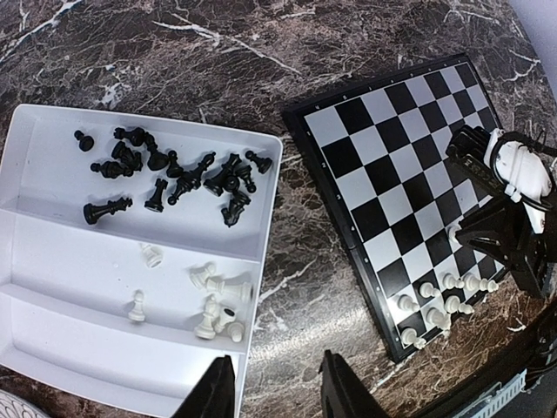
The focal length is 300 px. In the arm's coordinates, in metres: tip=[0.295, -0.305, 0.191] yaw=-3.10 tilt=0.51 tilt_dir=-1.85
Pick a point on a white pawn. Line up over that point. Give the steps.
White pawn: pixel (136, 313)
Going straight down, the gripper lands at: (244, 285)
Offset right in the image ≈ -0.098 m
Offset up in the image ≈ -0.027 m
Image right, in the arm's axes = (cos(yaw), sin(yaw)) = (cos(-3.10), sin(-3.10)) = (-0.999, -0.042)
Image up, in the arm's axes = (-sin(yaw), cos(yaw)) = (0.042, -0.999)
Move = offset right × image right + offset up × image up = -0.098 × (-0.999, -0.042) + (-0.027) × (0.042, -0.999) = (0.097, 0.031) m
Goal = tip + move = (0.295, -0.305) + (0.097, 0.031) = (0.392, -0.274) m
Length of the move = √(0.097² + 0.031²) = 0.102 m
Lined up before the move (within 0.02 m)? 0.102 ≥ 0.02, so no
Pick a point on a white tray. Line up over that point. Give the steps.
White tray: pixel (72, 274)
Going straight down, the gripper lands at: (244, 285)
Offset right in the image ≈ -0.168 m
Offset up in the image ≈ 0.004 m
Image right, in the arm's axes = (cos(yaw), sin(yaw)) = (cos(-3.10), sin(-3.10)) = (-0.999, -0.042)
Image up, in the arm's axes = (-sin(yaw), cos(yaw)) = (0.042, -0.999)
Move = offset right × image right + offset up × image up = -0.168 × (-0.999, -0.042) + 0.004 × (0.042, -0.999) = (0.168, 0.003) m
Goal = tip + move = (0.295, -0.305) + (0.168, 0.003) = (0.463, -0.302) m
Length of the move = √(0.168² + 0.003²) = 0.168 m
Lined up before the move (within 0.02 m)? 0.168 ≥ 0.02, so no
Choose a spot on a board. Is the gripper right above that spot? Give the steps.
Board: pixel (372, 138)
Going straight down, the gripper lands at: (244, 285)
Offset right in the image ≈ 0.123 m
Offset up in the image ≈ 0.132 m
Image right, in the arm's axes = (cos(yaw), sin(yaw)) = (cos(-3.10), sin(-3.10)) = (-0.999, -0.042)
Image up, in the arm's axes = (-sin(yaw), cos(yaw)) = (0.042, -0.999)
Move = offset right × image right + offset up × image up = 0.123 × (-0.999, -0.042) + 0.132 × (0.042, -0.999) = (-0.117, -0.137) m
Goal = tip + move = (0.295, -0.305) + (-0.117, -0.137) = (0.178, -0.442) m
Length of the move = √((-0.117)² + (-0.137)²) = 0.180 m
Lined up (within 0.02 m)? 0.180 ≥ 0.02, so no
